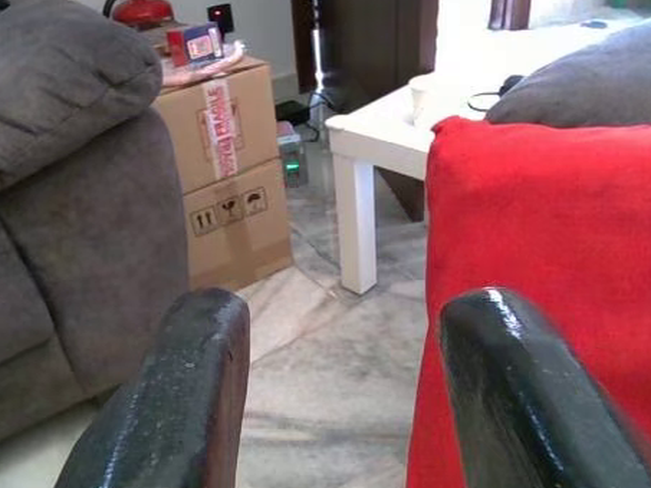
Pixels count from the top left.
the spot at pixel (46,441) depth (from camera)	80.4cm
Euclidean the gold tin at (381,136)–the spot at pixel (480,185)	No gold tin visible
cardboard box pixel	(220,174)
greater camera distance (the spot at pixel (203,319), the white table at (377,145))	The white table at (377,145)
the spot at pixel (371,119) → the spot at pixel (301,283) length	32.9cm
